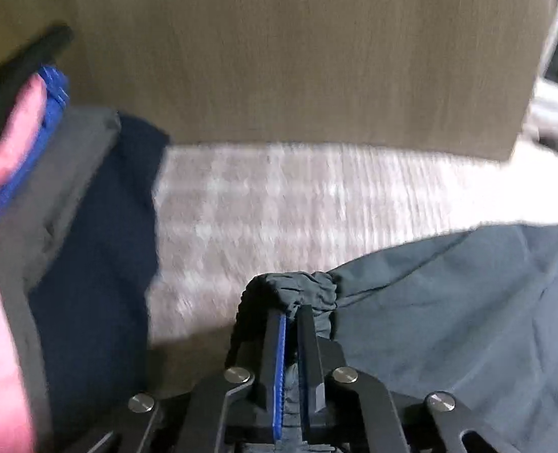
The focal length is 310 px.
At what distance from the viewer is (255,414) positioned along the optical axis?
0.068 meters

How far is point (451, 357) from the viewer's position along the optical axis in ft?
0.564

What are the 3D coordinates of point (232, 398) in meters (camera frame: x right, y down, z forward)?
(-0.013, 0.045, 0.072)

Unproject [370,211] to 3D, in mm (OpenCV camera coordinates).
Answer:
(78, -13, 258)

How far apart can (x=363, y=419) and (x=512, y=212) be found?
0.297 m

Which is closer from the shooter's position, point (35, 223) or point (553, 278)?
point (35, 223)

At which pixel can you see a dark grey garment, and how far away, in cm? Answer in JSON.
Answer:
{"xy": [525, 318], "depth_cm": 18.6}

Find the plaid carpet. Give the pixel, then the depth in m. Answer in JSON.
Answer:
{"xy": [297, 202], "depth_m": 0.256}

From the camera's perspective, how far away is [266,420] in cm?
6.6

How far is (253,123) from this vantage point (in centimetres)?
27.9

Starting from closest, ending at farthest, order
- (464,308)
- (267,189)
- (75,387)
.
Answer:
(75,387)
(464,308)
(267,189)

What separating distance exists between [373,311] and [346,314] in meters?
0.019

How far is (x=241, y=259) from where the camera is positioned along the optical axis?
22.7cm

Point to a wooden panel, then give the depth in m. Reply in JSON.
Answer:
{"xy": [272, 15], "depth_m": 0.198}

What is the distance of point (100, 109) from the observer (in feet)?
0.623

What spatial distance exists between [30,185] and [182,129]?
178 millimetres

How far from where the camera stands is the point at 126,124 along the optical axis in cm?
21.1

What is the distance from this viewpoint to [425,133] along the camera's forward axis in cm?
27.5

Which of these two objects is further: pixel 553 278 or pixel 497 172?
pixel 497 172

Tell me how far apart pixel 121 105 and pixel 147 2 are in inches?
4.52
